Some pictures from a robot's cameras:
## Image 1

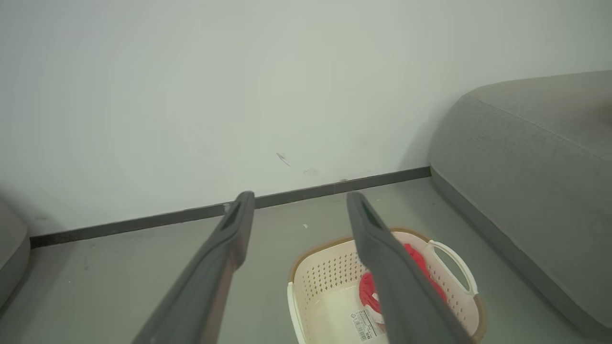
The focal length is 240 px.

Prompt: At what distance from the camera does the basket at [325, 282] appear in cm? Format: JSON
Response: {"estimate_cm": 51.6}

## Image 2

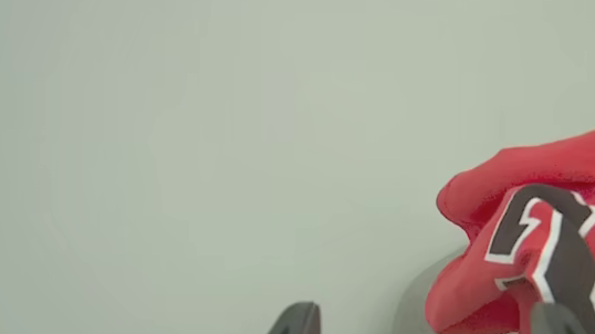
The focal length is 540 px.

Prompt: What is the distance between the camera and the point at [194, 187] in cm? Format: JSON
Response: {"estimate_cm": 60.3}

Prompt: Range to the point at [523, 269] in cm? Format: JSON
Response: {"estimate_cm": 16.2}

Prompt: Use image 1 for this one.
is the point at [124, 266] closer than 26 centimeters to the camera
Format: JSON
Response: {"estimate": false}

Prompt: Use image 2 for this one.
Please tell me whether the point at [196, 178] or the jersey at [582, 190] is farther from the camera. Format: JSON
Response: {"estimate": "point at [196, 178]"}

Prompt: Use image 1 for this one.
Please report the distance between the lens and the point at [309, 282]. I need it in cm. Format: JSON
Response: {"estimate_cm": 48.6}

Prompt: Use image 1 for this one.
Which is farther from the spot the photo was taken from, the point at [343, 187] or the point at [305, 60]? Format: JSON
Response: {"estimate": "point at [343, 187]"}

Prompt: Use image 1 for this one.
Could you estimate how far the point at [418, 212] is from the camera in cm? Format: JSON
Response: {"estimate_cm": 72.4}

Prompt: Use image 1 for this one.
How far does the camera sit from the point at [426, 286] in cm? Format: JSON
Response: {"estimate_cm": 6.3}

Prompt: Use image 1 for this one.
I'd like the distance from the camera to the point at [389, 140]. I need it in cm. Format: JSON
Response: {"estimate_cm": 73.7}

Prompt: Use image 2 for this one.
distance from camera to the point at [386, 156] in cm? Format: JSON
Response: {"estimate_cm": 71.2}

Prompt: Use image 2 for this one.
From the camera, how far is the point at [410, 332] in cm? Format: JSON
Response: {"estimate_cm": 63.7}

